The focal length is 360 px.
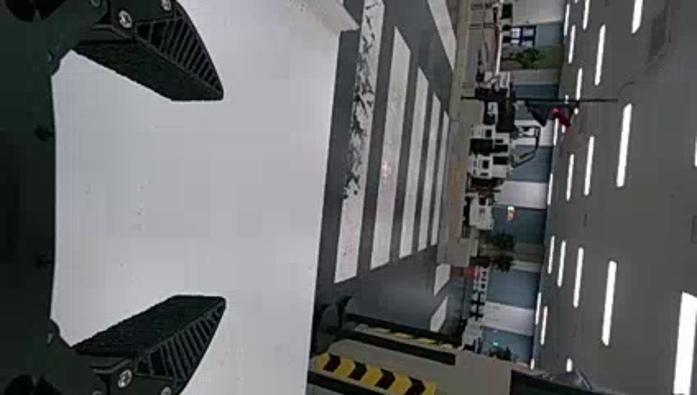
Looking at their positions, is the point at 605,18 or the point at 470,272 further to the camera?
the point at 470,272

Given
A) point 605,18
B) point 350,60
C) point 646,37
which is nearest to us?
point 350,60

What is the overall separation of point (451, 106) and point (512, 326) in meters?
10.48

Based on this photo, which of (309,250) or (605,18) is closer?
(309,250)

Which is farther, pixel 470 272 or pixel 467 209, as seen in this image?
pixel 470 272

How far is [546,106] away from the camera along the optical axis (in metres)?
5.82

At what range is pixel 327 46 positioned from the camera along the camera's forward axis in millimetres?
673

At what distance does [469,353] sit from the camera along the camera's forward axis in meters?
2.70

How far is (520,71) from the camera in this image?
44.563 ft

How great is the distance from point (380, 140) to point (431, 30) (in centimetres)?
225.3

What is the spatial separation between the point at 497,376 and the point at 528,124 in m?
10.74

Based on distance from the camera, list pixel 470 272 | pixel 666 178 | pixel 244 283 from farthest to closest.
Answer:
pixel 470 272, pixel 666 178, pixel 244 283

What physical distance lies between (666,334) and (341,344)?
3.40m

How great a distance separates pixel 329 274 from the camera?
2.49 m

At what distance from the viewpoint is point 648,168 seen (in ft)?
14.47

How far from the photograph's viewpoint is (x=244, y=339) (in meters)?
0.52

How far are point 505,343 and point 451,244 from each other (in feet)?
29.52

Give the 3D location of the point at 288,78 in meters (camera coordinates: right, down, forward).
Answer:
(-0.104, -0.187, 0.567)

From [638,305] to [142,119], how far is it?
5.55 metres

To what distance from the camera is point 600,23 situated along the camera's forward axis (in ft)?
24.86

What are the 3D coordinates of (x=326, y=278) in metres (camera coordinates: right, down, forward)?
(-0.192, 0.572, 2.462)

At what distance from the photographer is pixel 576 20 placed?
10.80 m

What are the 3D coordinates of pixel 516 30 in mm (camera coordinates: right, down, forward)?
(6243, -6347, 13593)
